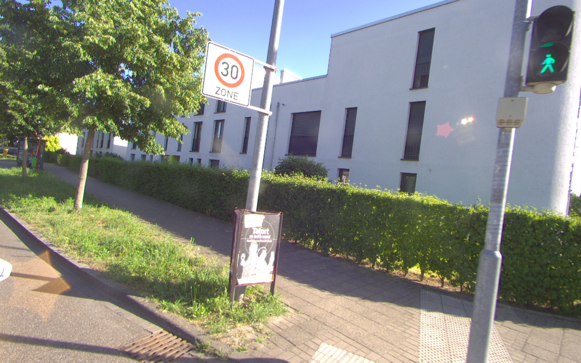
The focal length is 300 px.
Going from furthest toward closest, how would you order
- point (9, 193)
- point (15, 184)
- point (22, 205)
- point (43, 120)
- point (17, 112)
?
1. point (43, 120)
2. point (17, 112)
3. point (15, 184)
4. point (9, 193)
5. point (22, 205)

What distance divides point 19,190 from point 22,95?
7498mm

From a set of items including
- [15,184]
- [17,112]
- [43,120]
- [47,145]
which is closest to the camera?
[15,184]

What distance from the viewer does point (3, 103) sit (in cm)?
1393

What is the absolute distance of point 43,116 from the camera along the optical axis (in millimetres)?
14222

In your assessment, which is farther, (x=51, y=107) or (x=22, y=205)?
(x=51, y=107)

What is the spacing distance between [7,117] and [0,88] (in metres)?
1.26

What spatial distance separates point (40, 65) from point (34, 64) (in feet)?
0.88

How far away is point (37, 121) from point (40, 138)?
972cm

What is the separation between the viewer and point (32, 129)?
14.3 metres

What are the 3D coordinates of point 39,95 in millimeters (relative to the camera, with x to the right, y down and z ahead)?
(-11538, -4159, 13656)

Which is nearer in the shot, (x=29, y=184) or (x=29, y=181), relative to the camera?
(x=29, y=184)

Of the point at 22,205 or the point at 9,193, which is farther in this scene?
the point at 9,193

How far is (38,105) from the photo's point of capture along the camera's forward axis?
13.7 meters

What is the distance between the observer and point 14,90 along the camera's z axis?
1379 cm

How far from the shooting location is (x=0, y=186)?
10.9 meters

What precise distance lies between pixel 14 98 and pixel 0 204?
828 cm

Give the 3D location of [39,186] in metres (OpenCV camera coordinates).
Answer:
(-10.36, -0.14, 12.26)

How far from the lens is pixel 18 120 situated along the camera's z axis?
13836mm

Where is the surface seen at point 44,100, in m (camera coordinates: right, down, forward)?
(-11.28, -3.93, 13.65)

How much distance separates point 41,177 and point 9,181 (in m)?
2.54

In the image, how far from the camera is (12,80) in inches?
541

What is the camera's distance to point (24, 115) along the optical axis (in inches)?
541
